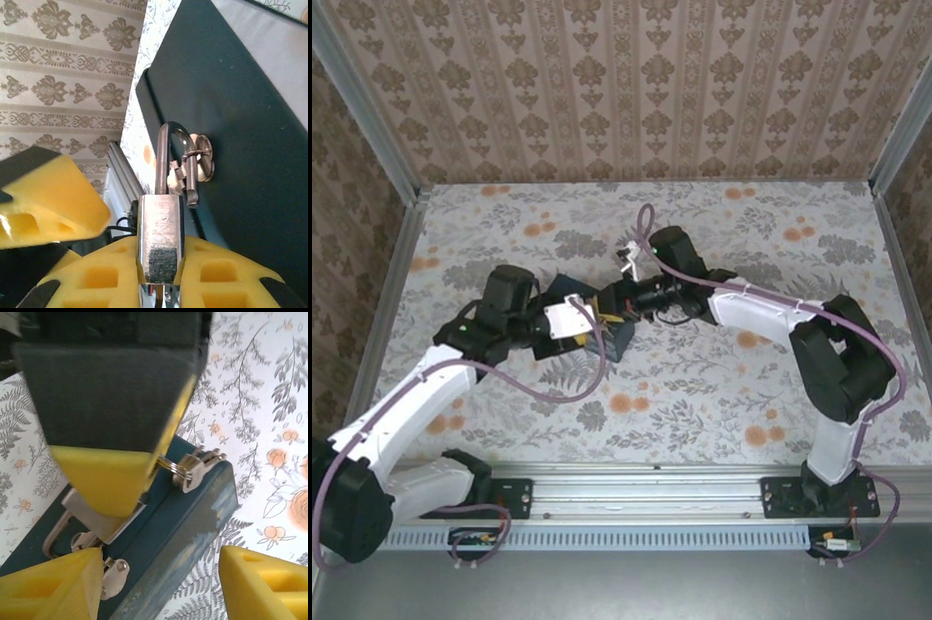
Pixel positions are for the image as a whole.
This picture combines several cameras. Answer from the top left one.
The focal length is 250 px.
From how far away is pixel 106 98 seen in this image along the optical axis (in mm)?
610

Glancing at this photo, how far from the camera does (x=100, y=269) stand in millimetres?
72

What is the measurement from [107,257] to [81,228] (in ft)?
0.09

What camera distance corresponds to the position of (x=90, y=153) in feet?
2.21

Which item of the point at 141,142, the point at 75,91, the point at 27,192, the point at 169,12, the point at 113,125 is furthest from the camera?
the point at 113,125

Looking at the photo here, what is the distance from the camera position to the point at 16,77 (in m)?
0.51

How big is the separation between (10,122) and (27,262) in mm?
482

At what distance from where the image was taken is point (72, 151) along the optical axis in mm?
650

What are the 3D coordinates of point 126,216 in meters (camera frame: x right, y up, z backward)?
(-0.059, -0.134, -0.545)

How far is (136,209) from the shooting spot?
498mm

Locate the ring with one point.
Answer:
(200, 157)

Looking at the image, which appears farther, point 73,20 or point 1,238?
point 73,20

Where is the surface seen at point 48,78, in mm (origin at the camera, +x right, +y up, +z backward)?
(-226, 162, -536)

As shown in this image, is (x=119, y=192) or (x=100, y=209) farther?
(x=119, y=192)

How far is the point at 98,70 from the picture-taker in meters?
0.57

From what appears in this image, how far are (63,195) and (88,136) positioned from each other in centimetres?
56.2

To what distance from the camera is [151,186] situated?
1.478 feet

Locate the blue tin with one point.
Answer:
(282, 167)

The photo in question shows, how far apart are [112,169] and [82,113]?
163 mm

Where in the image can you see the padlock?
(160,221)
